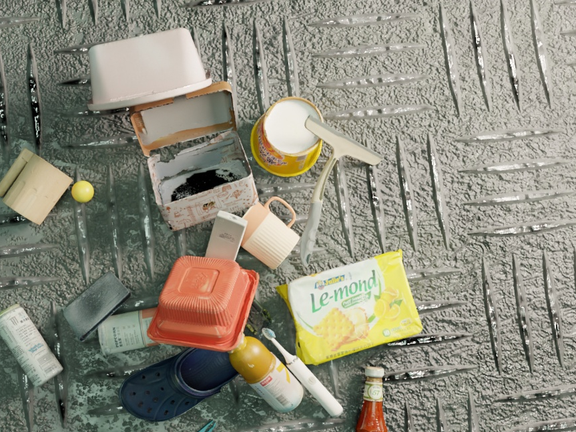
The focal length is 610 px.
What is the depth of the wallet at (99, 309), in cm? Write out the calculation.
Edges: (70, 327), (121, 281)
Real size ≈ 12.3 cm
Apparent size = √((121 - 70)² + (327 - 281)²) = 69 px
Depth = focal length × real size / apparent size = 610 × 12.3 / 69 = 108.7 cm
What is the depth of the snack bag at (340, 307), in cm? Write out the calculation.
Edges: (295, 327), (411, 291)
Real size ≈ 22.4 cm
Apparent size = √((411 - 295)² + (327 - 291)²) = 121 px
Depth = focal length × real size / apparent size = 610 × 22.4 / 121 = 112.9 cm
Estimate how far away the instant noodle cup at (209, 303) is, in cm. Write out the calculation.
Edges: (218, 258), (193, 347)
Real size ≈ 15.9 cm
Apparent size = √((218 - 193)² + (347 - 258)²) = 92 px
Depth = focal length × real size / apparent size = 610 × 15.9 / 92 = 105.4 cm
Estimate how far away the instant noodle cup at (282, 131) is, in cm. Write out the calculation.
Edges: (289, 96), (289, 177)
Real size ≈ 14.8 cm
Apparent size = 177 - 96 = 81 px
Depth = focal length × real size / apparent size = 610 × 14.8 / 81 = 111.5 cm
